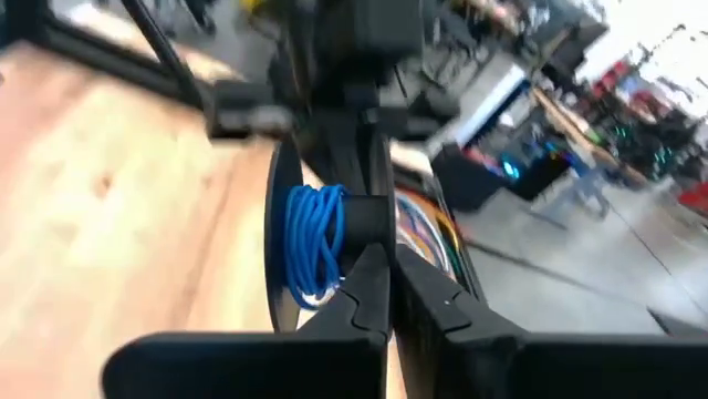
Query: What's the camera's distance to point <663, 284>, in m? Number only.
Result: 3.576
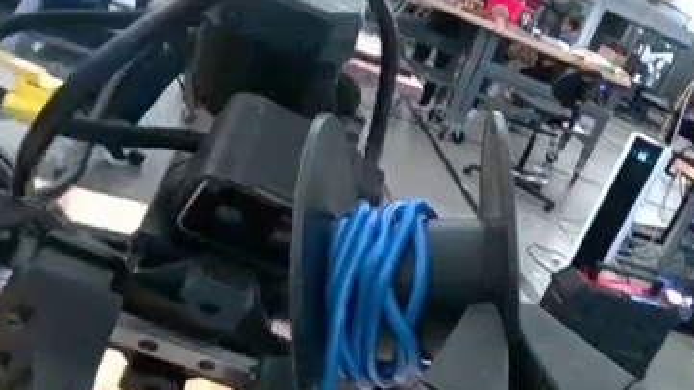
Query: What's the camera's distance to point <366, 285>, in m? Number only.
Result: 0.116
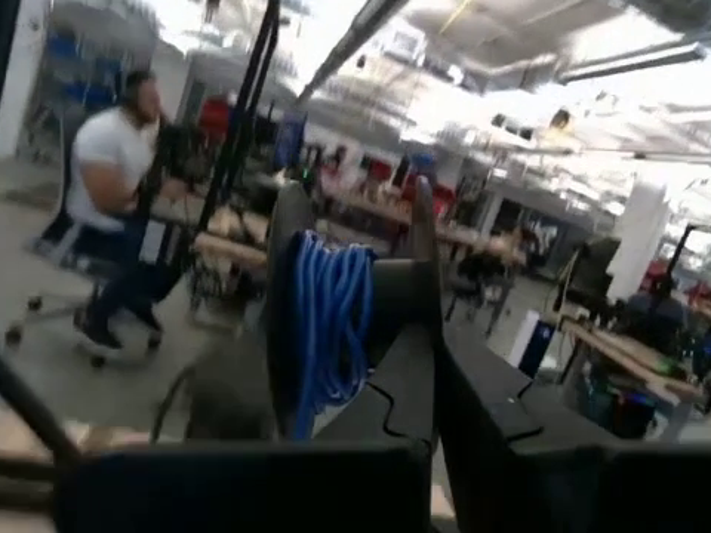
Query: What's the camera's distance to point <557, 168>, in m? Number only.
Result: 5.017
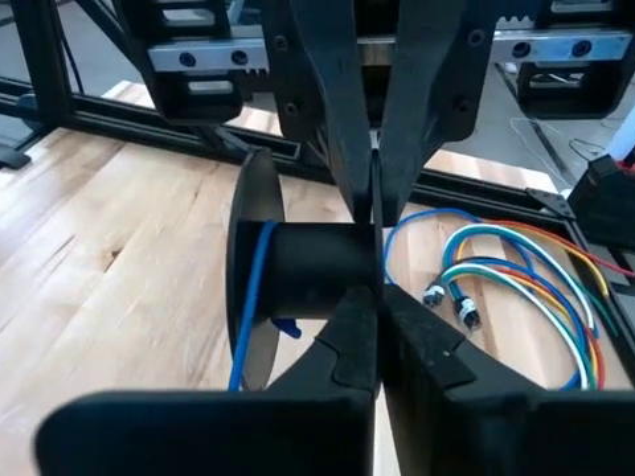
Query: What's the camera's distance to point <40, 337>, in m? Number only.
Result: 0.359
